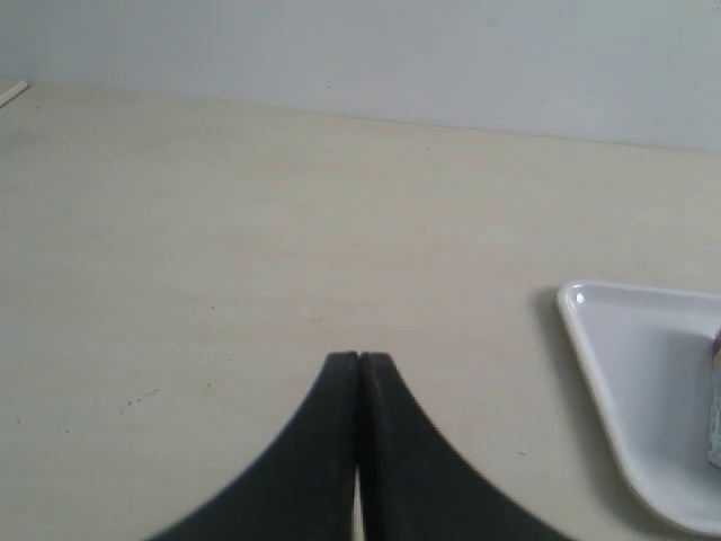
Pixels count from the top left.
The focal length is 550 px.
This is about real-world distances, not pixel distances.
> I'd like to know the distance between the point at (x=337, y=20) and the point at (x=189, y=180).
24.7 cm
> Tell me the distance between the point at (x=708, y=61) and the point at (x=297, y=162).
47.0 cm
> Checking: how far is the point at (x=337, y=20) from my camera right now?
61.1 cm
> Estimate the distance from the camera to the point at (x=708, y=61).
62.3 cm
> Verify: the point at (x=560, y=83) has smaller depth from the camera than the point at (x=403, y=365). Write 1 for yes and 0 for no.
0
